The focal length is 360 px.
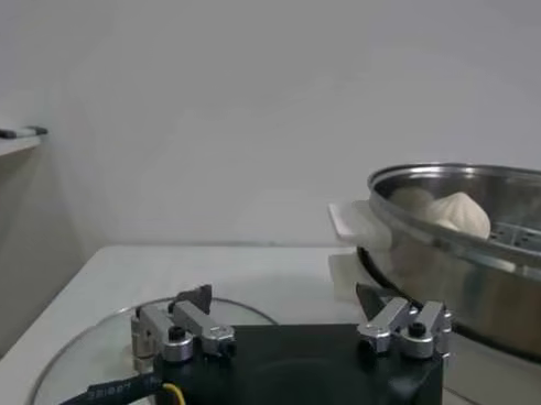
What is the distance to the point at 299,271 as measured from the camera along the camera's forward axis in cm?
63.0

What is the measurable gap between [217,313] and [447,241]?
0.348 m

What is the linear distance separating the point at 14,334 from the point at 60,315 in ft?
1.264

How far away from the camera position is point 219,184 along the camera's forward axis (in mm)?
681

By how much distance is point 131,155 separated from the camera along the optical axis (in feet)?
2.144

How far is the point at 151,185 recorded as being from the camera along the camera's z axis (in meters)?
0.673

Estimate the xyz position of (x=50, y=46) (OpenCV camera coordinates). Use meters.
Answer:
(-0.363, -0.256, 0.589)

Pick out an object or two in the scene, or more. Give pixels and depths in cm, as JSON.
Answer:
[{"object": "steamer", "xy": [506, 264], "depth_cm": 22.6}, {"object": "baozi", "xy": [460, 212], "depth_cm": 39.8}]

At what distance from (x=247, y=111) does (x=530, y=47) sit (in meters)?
0.509

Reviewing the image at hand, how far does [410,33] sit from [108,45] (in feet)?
1.662

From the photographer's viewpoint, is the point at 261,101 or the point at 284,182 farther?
the point at 284,182

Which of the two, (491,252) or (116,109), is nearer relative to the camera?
(491,252)

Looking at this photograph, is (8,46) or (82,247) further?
(82,247)

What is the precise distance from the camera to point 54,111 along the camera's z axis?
621 millimetres

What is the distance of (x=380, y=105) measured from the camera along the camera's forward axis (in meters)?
0.651

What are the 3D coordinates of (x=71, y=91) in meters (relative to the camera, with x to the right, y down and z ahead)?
(-0.341, -0.189, 0.613)

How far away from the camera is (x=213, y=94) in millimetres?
628

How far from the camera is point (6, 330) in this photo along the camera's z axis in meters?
0.749
